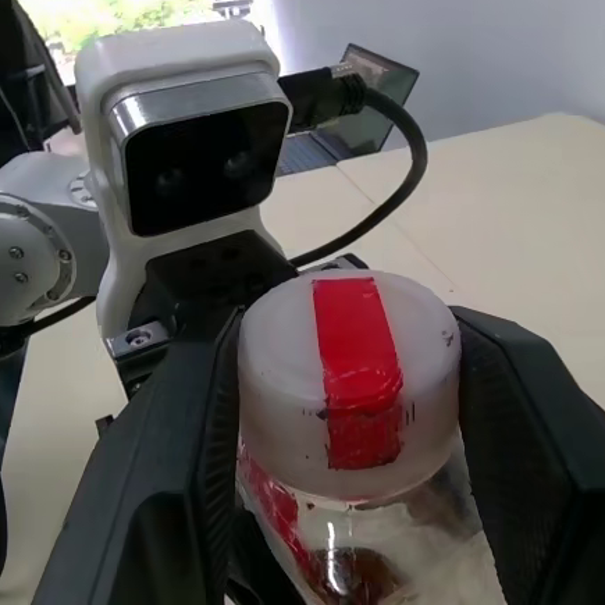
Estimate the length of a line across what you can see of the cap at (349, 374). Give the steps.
Actual size ≈ 3.9 cm
Endpoints: (349, 270), (349, 499)
Apparent size = 499 − 270 = 229 px
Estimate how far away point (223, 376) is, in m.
0.076
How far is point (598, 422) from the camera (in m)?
0.065
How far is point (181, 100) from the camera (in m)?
0.115
